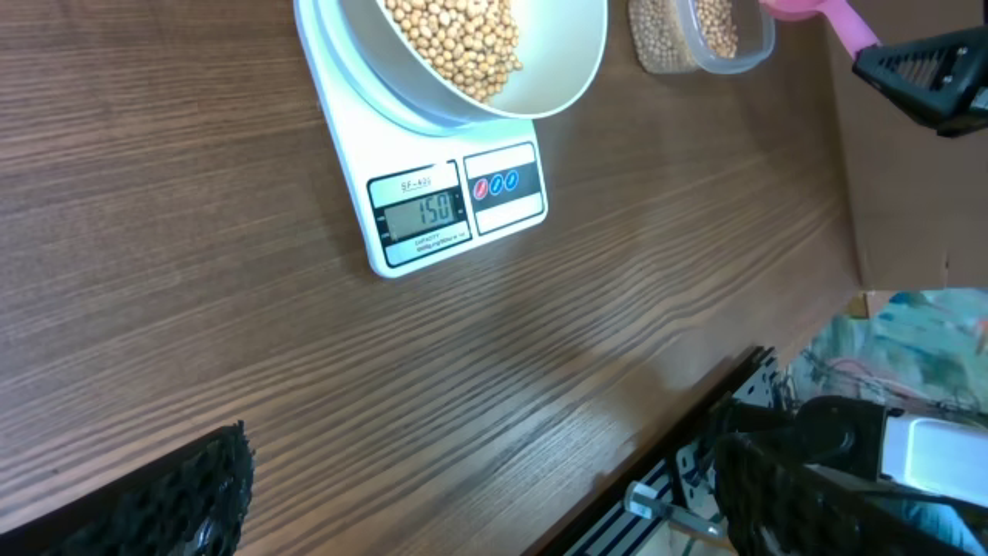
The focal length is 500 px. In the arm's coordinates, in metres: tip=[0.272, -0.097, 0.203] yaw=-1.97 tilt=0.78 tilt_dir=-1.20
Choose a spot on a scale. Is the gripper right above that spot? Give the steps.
Scale: pixel (443, 175)
Where the gripper would land: (260, 357)
Offset right in the picture ~ 0.102 m
Offset up in the picture ~ 0.115 m
Picture right, in the arm's axes = (cos(yaw), sin(yaw)) = (cos(-1.97), sin(-1.97)) = (-0.389, -0.921)
Picture up, in the arm's axes = (-sin(yaw), cos(yaw)) = (0.921, -0.389)
Move = offset right * picture right + offset up * picture up = 0.102 * (-0.389, -0.921) + 0.115 * (0.921, -0.389) = (0.066, -0.139) m
Target = tip + move = (0.272, -0.097) + (0.066, -0.139) = (0.338, -0.236) m
Length of the move = sqrt(0.066**2 + (-0.139)**2) = 0.154 m
Lined up (within 0.02 m)? 0.154 >= 0.02, so no
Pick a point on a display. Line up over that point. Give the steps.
Display: pixel (412, 216)
Where the gripper would land: (260, 357)
Offset right in the picture ~ 0.083 m
Offset up in the picture ~ 0.085 m
Picture right, in the arm's axes = (cos(yaw), sin(yaw)) = (cos(-1.97), sin(-1.97)) = (-0.389, -0.921)
Picture up, in the arm's axes = (-sin(yaw), cos(yaw)) = (0.921, -0.389)
Move = offset right * picture right + offset up * picture up = 0.083 * (-0.389, -0.921) + 0.085 * (0.921, -0.389) = (0.046, -0.110) m
Target = tip + move = (0.272, -0.097) + (0.046, -0.110) = (0.318, -0.207) m
Length of the move = sqrt(0.046**2 + (-0.110)**2) = 0.119 m
Lined up before the move (within 0.02 m)? 0.119 >= 0.02, so no
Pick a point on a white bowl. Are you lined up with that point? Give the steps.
White bowl: pixel (561, 23)
Where the gripper would land: (260, 357)
Offset right in the picture ~ 0.156 m
Offset up in the picture ~ 0.211 m
Picture right, in the arm's axes = (cos(yaw), sin(yaw)) = (cos(-1.97), sin(-1.97)) = (-0.389, -0.921)
Picture up, in the arm's axes = (-sin(yaw), cos(yaw)) = (0.921, -0.389)
Move = offset right * picture right + offset up * picture up = 0.156 * (-0.389, -0.921) + 0.211 * (0.921, -0.389) = (0.134, -0.226) m
Target = tip + move = (0.272, -0.097) + (0.134, -0.226) = (0.406, -0.323) m
Length of the move = sqrt(0.134**2 + (-0.226)**2) = 0.263 m
Lined up (within 0.02 m)? 0.263 >= 0.02, so no
